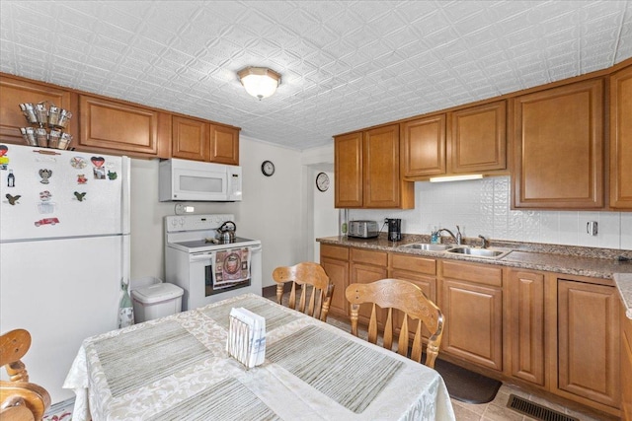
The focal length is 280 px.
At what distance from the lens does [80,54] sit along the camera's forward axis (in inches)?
68.2

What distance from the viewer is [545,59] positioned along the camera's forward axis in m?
1.75

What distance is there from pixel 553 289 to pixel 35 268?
3261 millimetres

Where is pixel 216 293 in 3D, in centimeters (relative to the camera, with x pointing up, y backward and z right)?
(-80, -272, -95)

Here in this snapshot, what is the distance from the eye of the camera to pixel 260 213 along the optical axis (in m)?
3.92

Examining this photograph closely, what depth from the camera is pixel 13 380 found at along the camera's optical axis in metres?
0.97

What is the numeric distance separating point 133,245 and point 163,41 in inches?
79.0

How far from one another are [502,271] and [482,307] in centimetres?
32

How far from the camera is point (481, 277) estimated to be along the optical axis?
84.4 inches

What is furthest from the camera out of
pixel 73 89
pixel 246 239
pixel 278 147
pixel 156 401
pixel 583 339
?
pixel 278 147

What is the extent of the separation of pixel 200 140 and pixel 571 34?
2.99 m

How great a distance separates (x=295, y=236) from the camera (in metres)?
4.38

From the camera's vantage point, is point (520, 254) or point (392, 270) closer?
point (520, 254)

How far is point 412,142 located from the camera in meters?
2.86

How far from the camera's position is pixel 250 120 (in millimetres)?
3021

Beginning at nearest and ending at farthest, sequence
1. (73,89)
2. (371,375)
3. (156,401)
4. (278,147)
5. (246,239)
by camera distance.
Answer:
(156,401), (371,375), (73,89), (246,239), (278,147)

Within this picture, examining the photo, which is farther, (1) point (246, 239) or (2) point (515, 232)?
(1) point (246, 239)

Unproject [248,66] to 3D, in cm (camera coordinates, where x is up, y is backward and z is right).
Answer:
(95, -186, -44)

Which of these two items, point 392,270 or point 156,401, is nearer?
point 156,401

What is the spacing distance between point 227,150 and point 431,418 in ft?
9.92

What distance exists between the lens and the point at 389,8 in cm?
132

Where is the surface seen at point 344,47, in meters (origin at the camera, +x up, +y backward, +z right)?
(0.94, -1.64, 0.16)

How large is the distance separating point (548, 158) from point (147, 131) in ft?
11.0
